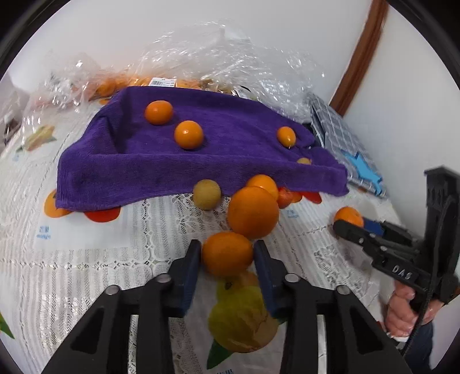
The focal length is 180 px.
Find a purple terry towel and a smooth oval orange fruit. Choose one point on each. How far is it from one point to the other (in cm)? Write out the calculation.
Purple terry towel: pixel (125, 160), depth ≈ 11.7 cm
Smooth oval orange fruit: pixel (253, 215), depth ≈ 12.4 cm
Offset in the image plane ≈ 10.4 cm
Depth offset = 12.4 - 11.7 = 0.7 cm
Total distance = √(offset in the image plane² + depth offset²) = √(10.4² + 0.7²) = 10.4 cm
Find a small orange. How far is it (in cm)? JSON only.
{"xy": [189, 137], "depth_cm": 18.2}
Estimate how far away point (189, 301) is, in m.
0.075
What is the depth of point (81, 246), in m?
0.094
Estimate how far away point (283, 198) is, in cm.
17.7
